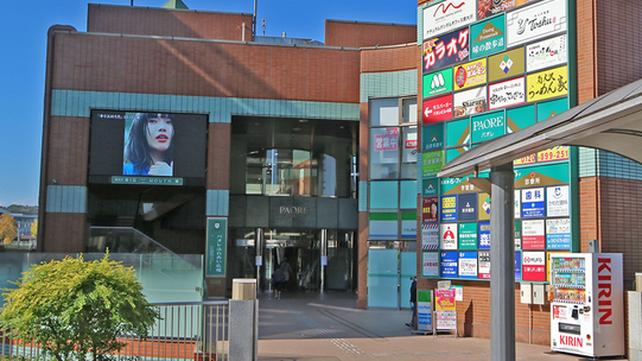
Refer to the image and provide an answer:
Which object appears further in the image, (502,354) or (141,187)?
(141,187)

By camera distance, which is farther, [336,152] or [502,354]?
[336,152]

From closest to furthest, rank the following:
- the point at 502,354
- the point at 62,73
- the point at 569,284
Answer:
the point at 502,354
the point at 569,284
the point at 62,73

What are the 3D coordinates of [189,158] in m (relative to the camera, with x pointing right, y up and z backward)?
(-5.00, 0.84, -25.63)

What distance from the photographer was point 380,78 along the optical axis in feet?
83.3

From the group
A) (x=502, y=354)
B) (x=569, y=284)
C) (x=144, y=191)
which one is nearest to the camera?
(x=502, y=354)

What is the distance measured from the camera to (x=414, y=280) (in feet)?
68.2

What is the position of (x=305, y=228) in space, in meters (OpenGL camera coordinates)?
(-0.71, -2.24, -31.10)

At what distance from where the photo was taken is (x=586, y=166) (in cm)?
1504

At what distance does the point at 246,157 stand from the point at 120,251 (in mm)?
12219

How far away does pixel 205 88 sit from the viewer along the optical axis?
25809 millimetres

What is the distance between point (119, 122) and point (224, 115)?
12.8 feet

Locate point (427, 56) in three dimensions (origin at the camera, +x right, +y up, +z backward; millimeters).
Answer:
(3135, 3642, -19279)

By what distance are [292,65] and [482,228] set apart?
38.8 feet

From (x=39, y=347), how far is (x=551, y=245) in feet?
37.9

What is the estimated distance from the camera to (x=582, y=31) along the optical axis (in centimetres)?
1535

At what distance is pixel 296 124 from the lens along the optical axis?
91.2 ft

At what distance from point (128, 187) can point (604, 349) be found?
772 inches

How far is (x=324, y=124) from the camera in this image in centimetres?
2770

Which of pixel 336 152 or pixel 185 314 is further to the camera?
pixel 336 152

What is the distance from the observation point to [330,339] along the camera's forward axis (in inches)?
656

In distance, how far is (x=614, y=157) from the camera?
1513 centimetres

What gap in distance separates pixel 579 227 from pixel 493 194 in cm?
626
